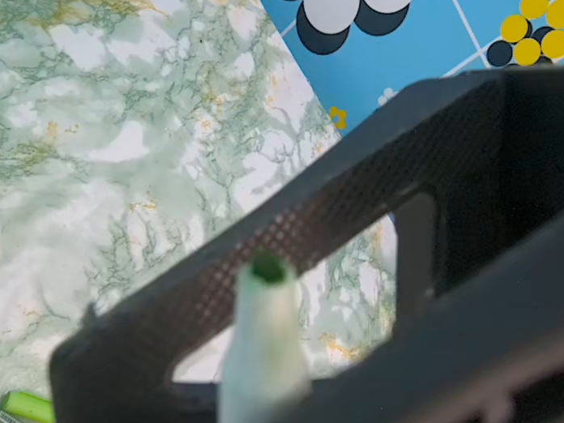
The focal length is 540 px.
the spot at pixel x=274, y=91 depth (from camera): 636 mm
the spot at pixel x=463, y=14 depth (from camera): 656 mm
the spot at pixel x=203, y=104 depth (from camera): 534 mm
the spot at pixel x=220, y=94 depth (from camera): 562 mm
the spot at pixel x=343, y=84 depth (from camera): 744 mm
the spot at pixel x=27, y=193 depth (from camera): 362 mm
